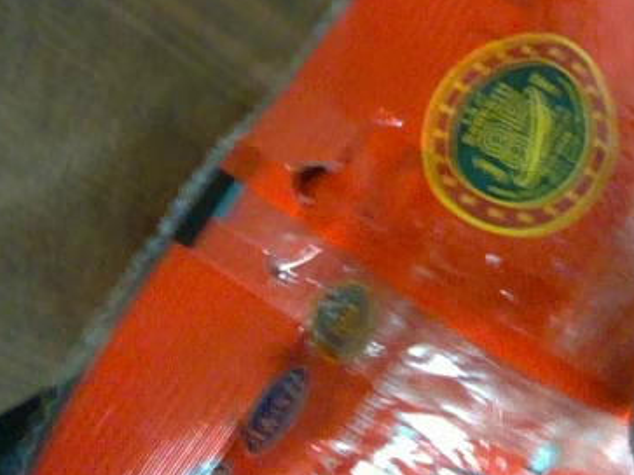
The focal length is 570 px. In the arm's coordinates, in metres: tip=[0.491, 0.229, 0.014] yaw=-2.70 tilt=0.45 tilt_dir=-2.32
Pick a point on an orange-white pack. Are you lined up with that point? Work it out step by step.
Orange-white pack: pixel (484, 241)
Spot straight below the gripper: (367, 401)
Error right in the picture ≈ 0.020 m
Error up in the picture ≈ 0.027 m
Picture right, in the arm's axes = (cos(yaw), sin(yaw)) = (cos(-2.70), sin(-2.70)) = (-0.904, -0.427)
Picture up, in the arm's axes = (-sin(yaw), cos(yaw)) = (0.427, -0.904)
Move = error right × picture right + error up × picture up = 0.020 × (-0.904, -0.427) + 0.027 × (0.427, -0.904) = (-0.007, -0.033) m
Target = tip + move = (0.491, 0.229) + (-0.007, -0.033) = (0.484, 0.196) m
Length of the move = √((-0.007)² + (-0.033)²) = 0.034 m
Lined up (within 0.02 m)? 0.034 ≥ 0.02, so no
